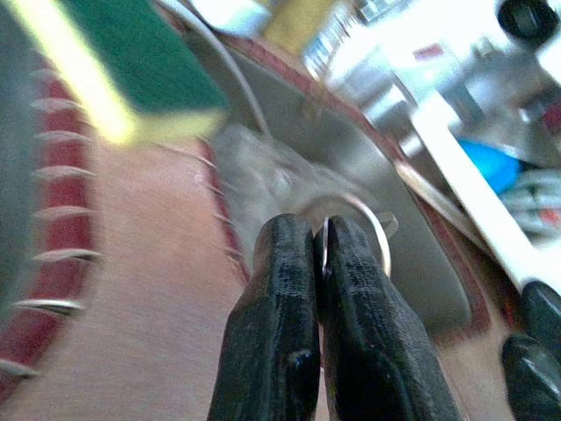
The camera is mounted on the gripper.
Ranking the spot at pixel [172, 49] and the spot at pixel [148, 115] by distance from the camera, which comes out farther? the spot at pixel [172, 49]
Is the spot at pixel [464, 349] more remote from the camera than the spot at pixel [173, 309]? True or false? true
From the spot at pixel [464, 349], how far is the spot at pixel [173, 309]? about 292 mm
Check whether the distance from the camera to the spot at pixel [545, 178] is below 300 mm. True or false? false
